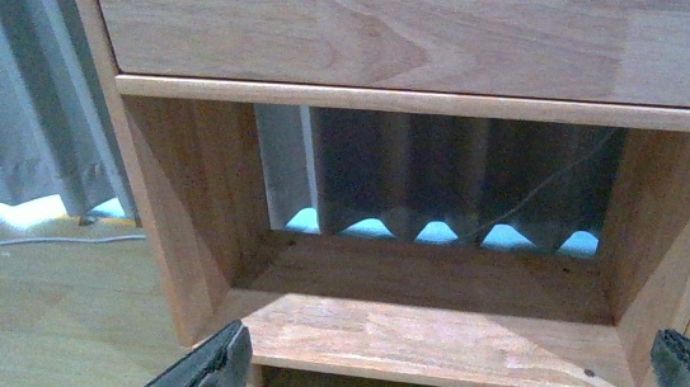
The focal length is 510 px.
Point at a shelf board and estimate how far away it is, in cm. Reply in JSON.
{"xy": [463, 319], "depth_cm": 68.2}
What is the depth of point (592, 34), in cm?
39.1
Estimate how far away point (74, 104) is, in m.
0.97
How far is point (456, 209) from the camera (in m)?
0.90
